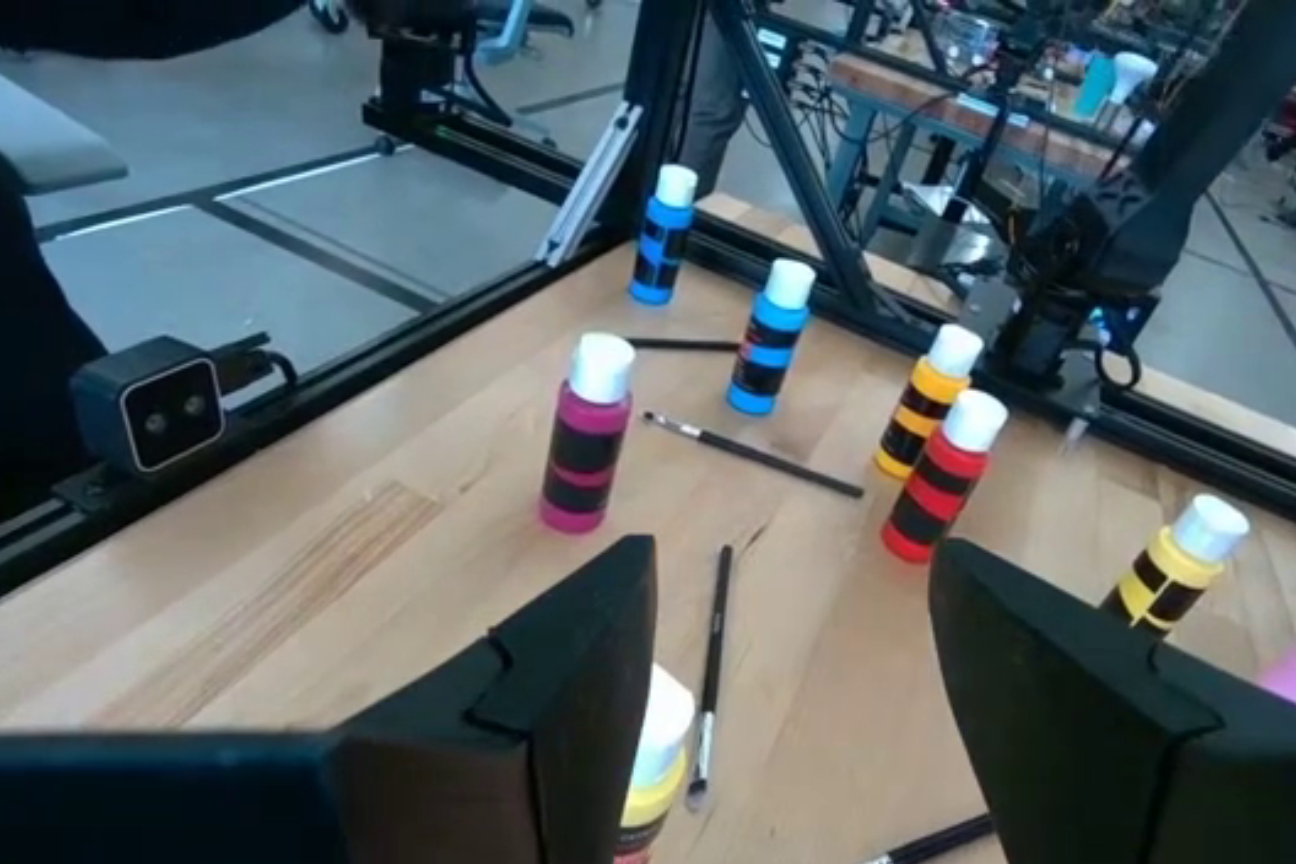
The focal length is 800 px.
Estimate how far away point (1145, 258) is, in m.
0.548
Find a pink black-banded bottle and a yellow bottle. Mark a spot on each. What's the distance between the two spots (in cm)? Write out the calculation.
Pink black-banded bottle: pixel (592, 396), depth ≈ 35.6 cm
Yellow bottle: pixel (941, 376), depth ≈ 46.9 cm
Difference in the image plane ≈ 18.7 cm
Depth difference = 46.9 - 35.6 = 11.3 cm
Straight-line distance = sqrt(difference in the image plane^2 + depth difference^2) = sqrt(18.7^2 + 11.3^2) = 21.8 cm
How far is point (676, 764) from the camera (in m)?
0.224
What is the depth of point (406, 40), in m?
0.703
